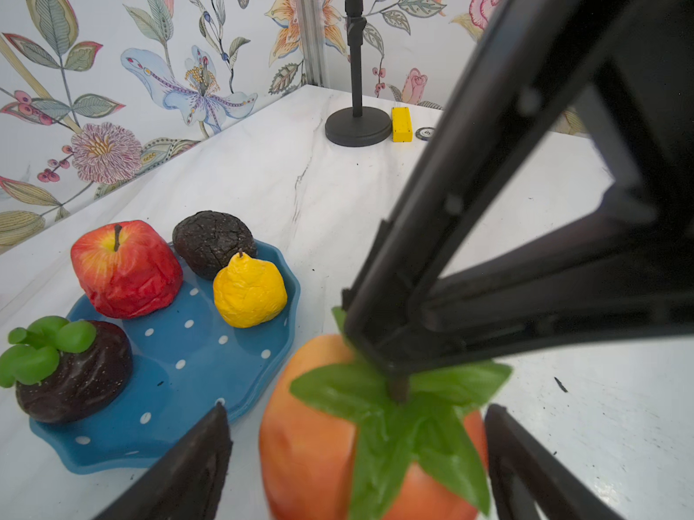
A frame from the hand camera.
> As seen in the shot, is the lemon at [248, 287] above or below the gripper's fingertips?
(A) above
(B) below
A
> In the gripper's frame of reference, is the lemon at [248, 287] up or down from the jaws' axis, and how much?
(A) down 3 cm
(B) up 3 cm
A
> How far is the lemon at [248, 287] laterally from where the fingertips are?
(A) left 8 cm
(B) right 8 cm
A
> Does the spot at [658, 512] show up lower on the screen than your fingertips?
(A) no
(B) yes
B
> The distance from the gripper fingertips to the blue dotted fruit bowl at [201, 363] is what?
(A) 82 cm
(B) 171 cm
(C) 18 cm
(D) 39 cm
C
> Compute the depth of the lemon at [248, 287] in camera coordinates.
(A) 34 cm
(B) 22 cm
B
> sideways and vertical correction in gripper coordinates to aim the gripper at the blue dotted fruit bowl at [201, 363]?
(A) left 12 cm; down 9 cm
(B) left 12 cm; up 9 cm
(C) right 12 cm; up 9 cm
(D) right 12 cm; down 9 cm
A
